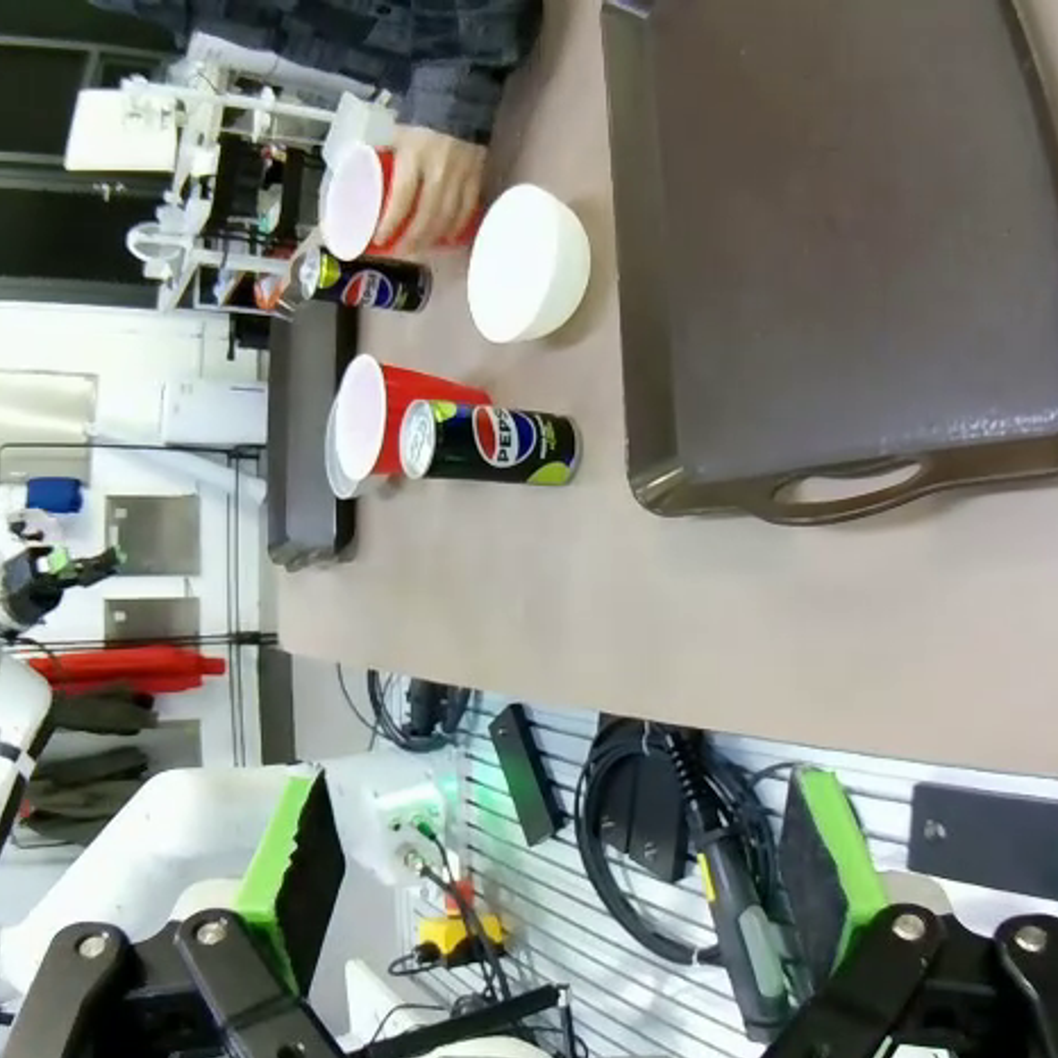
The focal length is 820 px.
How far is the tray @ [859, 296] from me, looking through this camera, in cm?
I'd say 37.2 cm.
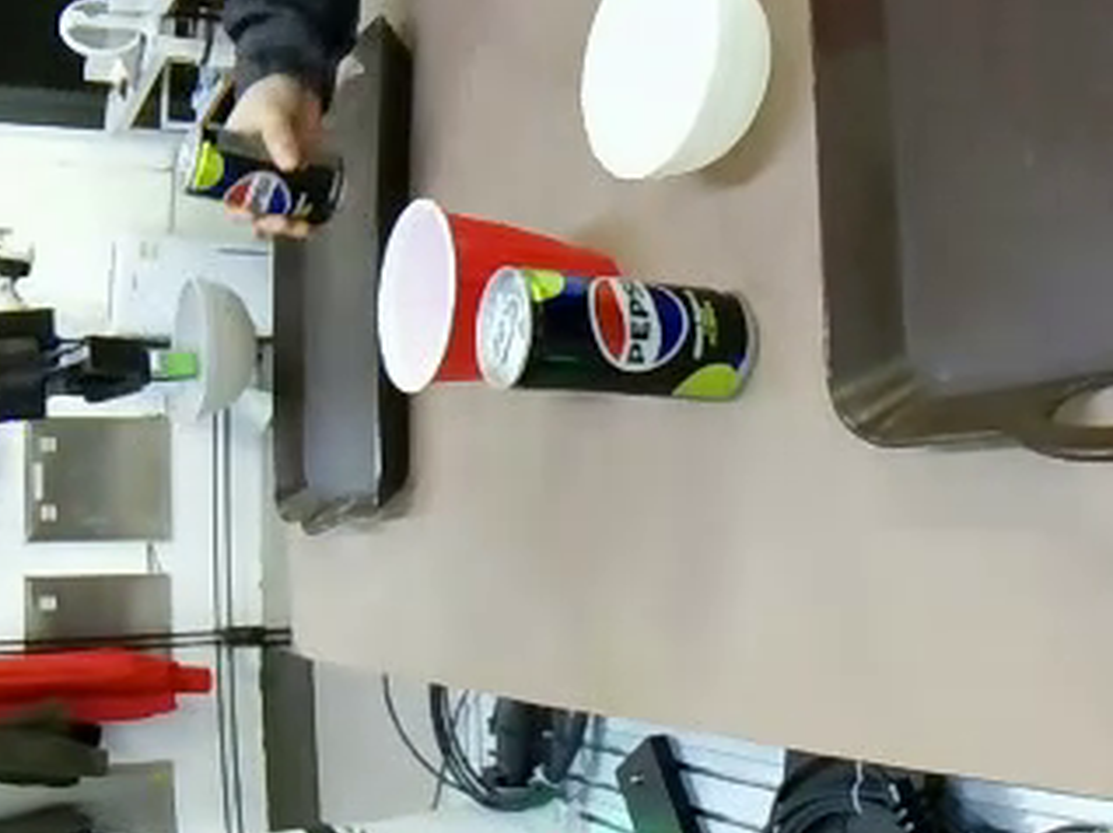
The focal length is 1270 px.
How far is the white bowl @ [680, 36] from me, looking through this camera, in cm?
I'd say 53.1 cm.
